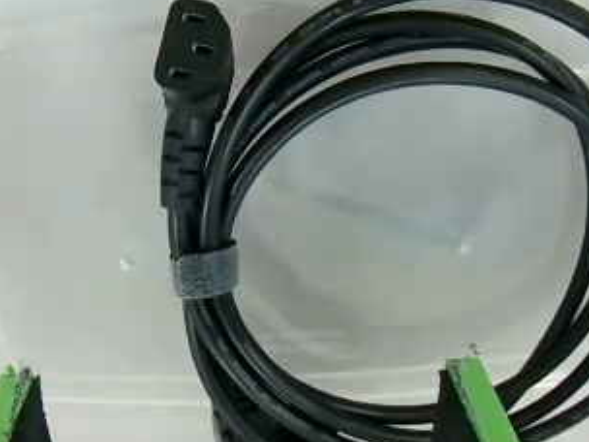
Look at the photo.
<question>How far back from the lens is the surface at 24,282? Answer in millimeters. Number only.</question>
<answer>239</answer>
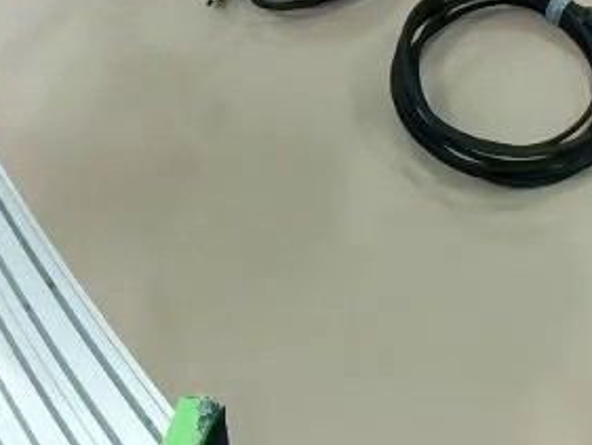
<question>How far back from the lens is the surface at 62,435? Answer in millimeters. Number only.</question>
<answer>588</answer>
